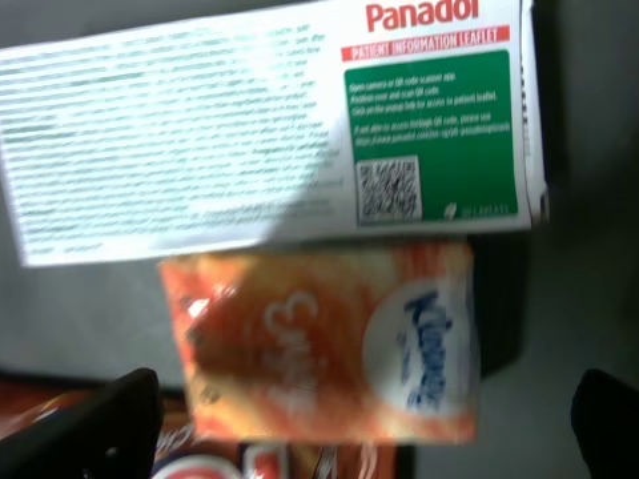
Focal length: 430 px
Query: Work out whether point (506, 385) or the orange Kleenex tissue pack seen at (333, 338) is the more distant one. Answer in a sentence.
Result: Between point (506, 385) and the orange Kleenex tissue pack seen at (333, 338), the more distant from the lens is point (506, 385).
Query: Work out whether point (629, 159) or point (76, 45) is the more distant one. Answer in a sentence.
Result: Between point (629, 159) and point (76, 45), the more distant from the lens is point (76, 45).
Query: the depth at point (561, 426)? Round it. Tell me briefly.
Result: Point (561, 426) is at a depth of 12 centimetres.
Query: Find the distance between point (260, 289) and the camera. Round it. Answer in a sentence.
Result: From the viewpoint of this photo, point (260, 289) is 10 centimetres away.
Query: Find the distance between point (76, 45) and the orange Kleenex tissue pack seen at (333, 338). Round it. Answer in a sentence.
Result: The 3D distance between point (76, 45) and the orange Kleenex tissue pack seen at (333, 338) comes to 10 centimetres.
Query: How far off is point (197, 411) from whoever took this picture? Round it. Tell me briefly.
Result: From the lens, point (197, 411) is about 11 centimetres away.
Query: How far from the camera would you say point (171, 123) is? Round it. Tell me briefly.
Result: Point (171, 123) lies at roughly 12 centimetres from the camera.
